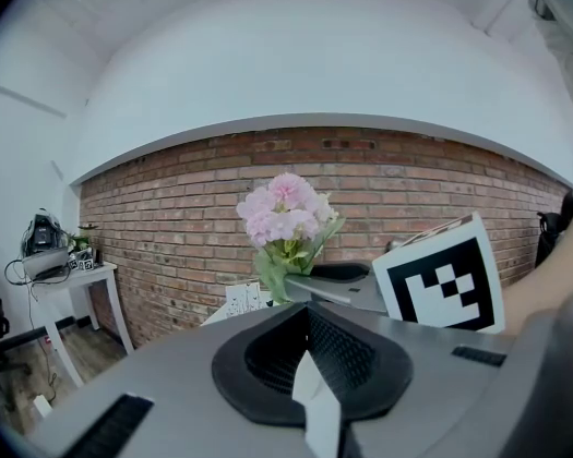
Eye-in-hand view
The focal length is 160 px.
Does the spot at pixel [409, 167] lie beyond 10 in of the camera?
Yes

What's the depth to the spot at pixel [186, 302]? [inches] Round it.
31 in

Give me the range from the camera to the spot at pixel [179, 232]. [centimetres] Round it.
77 cm

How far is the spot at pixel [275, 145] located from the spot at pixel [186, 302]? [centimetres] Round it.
90 cm

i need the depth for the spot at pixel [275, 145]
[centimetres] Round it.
67 cm

